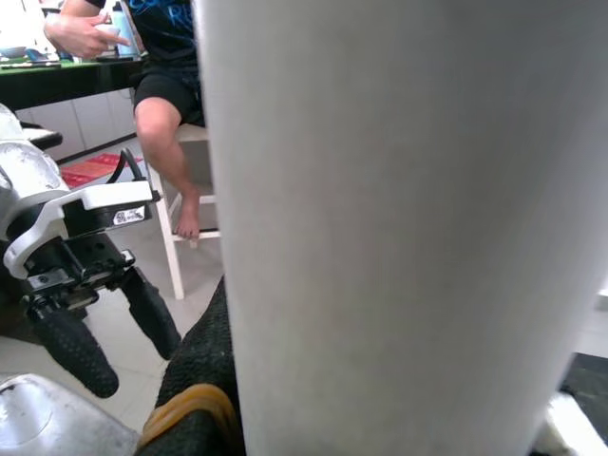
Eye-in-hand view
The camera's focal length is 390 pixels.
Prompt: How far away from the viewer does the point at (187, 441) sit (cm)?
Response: 6.1 cm

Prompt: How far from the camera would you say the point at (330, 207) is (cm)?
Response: 4.6 cm

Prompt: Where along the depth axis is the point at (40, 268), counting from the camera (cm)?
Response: 24.6 cm

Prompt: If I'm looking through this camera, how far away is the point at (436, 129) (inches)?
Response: 1.6 in

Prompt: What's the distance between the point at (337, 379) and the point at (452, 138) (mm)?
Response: 37 mm

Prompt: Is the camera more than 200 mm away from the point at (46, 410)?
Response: yes

